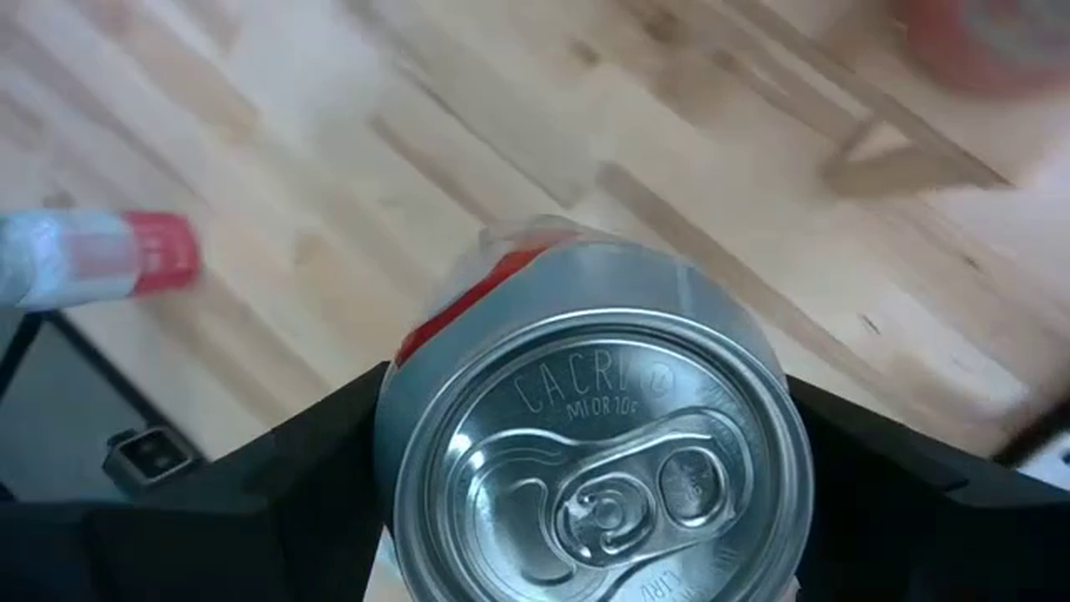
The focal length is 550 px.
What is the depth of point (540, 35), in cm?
34.2
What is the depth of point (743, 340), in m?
0.07
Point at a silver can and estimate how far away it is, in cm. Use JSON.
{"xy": [596, 474], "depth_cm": 7.4}
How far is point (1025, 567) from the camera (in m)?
0.05
